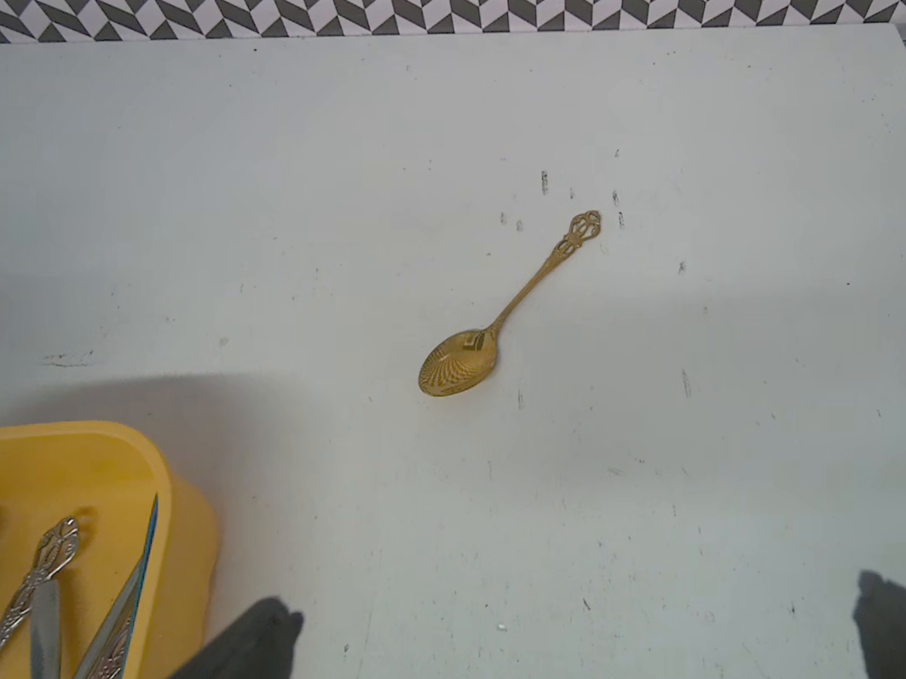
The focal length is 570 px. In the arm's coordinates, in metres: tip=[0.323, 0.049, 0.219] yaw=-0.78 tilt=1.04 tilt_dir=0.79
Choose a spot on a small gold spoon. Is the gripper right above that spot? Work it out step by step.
Small gold spoon: at (470, 357)
Spot straight below the gripper: (539, 661)
Gap right in the picture ≈ -0.040 m
Gap up in the picture ≈ 0.142 m
Picture right, in the arm's axes = (cos(yaw), sin(yaw)) = (cos(-0.78), sin(-0.78)) = (0.711, -0.703)
Picture up, in the arm's axes = (-sin(yaw), cos(yaw)) = (0.703, 0.711)
Move = gap right · picture right + gap up · picture up = -0.040 · (0.711, -0.703) + 0.142 · (0.703, 0.711) = (0.071, 0.129) m
New position = tip + move = (0.323, 0.049) + (0.071, 0.129) = (0.394, 0.178) m
Length of the move = √(0.071² + 0.129²) = 0.147 m
Lined up (within 0.02 m)? 0.147 ≥ 0.02, so no
